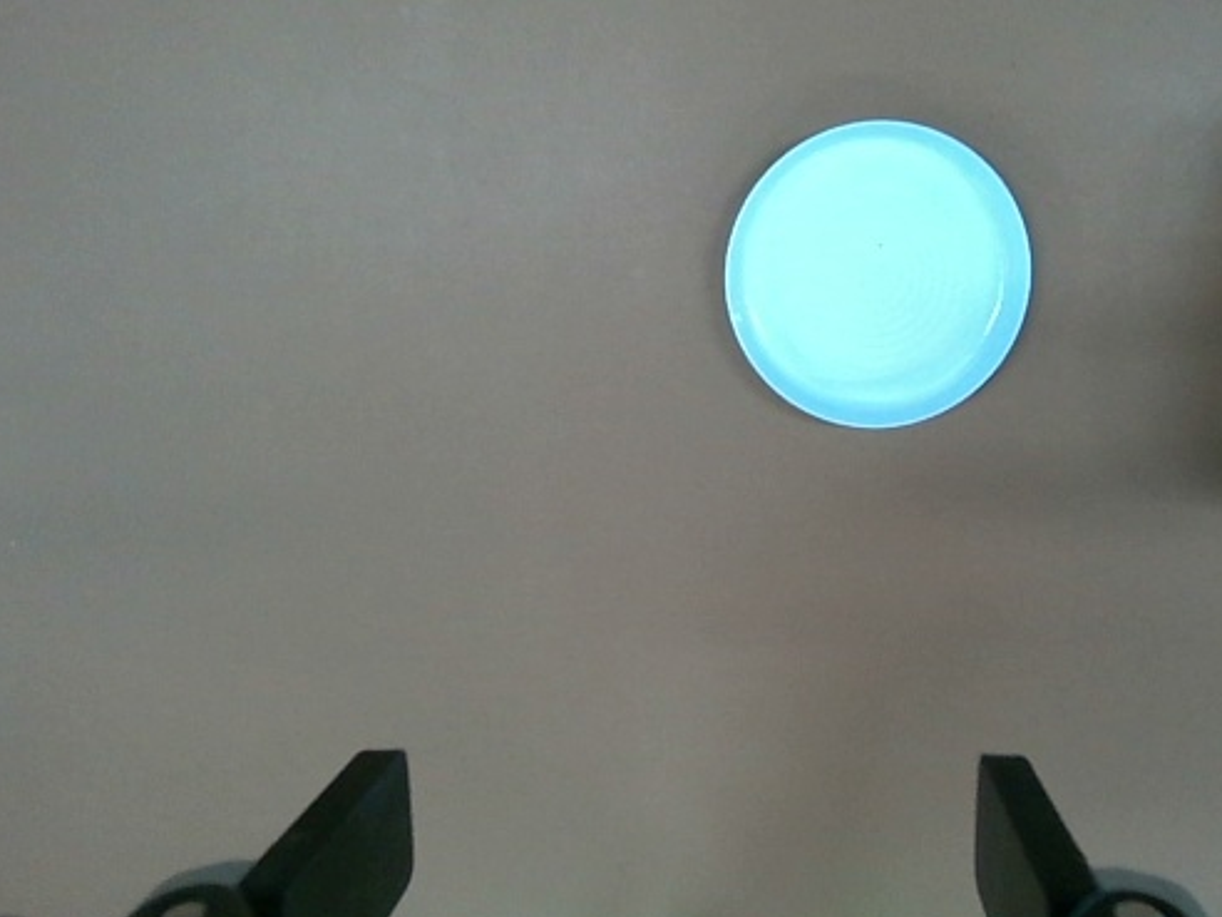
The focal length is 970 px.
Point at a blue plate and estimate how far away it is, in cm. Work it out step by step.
Pixel: (880, 254)
Opposite edges: (878, 120), (878, 426)
Span in the image = 426 - 120 = 306 px
Real span ≈ 18.5 cm
Depth = focal length * real span / span in the image = 970 * 18.5 / 306 = 58.6 cm
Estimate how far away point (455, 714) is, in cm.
68.8
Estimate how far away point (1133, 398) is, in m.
0.614
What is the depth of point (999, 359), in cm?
59.6
